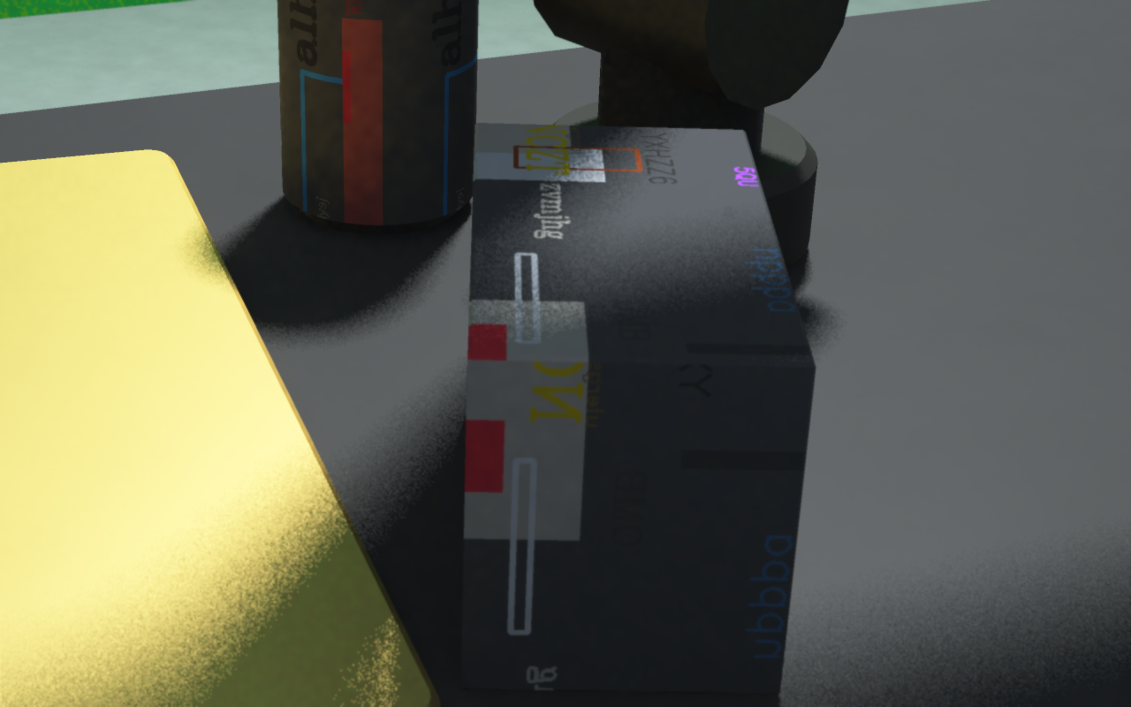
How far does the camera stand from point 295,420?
1.693 feet

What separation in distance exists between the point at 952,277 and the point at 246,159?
249 millimetres

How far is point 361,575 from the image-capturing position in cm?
45.4

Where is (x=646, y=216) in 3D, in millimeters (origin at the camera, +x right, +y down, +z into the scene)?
(19, -32, 465)

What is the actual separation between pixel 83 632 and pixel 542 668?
0.326 feet

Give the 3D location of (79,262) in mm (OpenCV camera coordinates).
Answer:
(-145, -27, 595)

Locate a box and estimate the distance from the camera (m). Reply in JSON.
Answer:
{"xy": [629, 414], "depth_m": 0.406}

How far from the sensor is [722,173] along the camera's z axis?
0.490m

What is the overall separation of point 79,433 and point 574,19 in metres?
0.207

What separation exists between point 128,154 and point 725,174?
26.2 cm

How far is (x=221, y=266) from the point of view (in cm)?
59.7

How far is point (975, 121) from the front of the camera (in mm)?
767

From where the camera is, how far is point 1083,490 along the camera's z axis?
0.524 m

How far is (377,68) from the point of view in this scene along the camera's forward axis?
61.9cm

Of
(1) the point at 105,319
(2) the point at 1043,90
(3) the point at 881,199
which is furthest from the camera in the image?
(2) the point at 1043,90

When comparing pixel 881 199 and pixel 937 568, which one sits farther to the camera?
pixel 881 199

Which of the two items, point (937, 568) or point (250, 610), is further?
point (937, 568)

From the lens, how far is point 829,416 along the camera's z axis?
0.554 meters
